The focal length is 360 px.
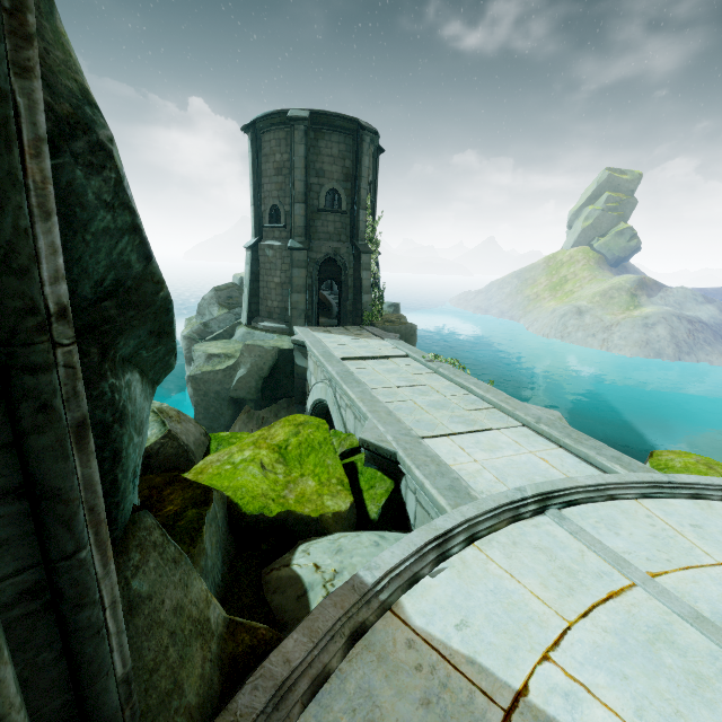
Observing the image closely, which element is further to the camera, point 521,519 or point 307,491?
point 307,491

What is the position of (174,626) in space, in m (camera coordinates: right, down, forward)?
(-1.44, 2.05, 2.79)

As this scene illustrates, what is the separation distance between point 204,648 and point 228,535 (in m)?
2.33

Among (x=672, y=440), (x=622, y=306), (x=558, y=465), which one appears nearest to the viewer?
(x=558, y=465)

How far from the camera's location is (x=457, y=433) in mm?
7805

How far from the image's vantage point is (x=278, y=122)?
657 inches

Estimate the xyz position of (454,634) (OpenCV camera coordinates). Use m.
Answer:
(0.90, 2.66, 3.51)

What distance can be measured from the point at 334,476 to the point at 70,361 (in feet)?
18.5

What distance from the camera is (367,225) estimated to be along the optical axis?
1900 cm

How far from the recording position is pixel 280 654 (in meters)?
3.08

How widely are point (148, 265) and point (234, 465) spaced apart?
500 centimetres

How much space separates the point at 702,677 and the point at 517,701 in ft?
5.84

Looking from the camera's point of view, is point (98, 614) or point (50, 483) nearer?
point (50, 483)

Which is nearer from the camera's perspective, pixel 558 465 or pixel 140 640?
pixel 140 640

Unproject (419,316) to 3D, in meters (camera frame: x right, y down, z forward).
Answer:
(11.96, -9.17, 74.31)

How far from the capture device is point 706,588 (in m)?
4.16

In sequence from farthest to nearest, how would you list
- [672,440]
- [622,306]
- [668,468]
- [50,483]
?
[622,306]
[672,440]
[668,468]
[50,483]

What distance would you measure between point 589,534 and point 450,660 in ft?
9.19

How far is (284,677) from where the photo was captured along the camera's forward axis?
293cm

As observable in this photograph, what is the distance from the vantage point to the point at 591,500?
559cm

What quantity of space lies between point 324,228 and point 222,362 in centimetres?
823

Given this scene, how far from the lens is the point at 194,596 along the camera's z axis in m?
3.12

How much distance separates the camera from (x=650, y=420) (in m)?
32.6
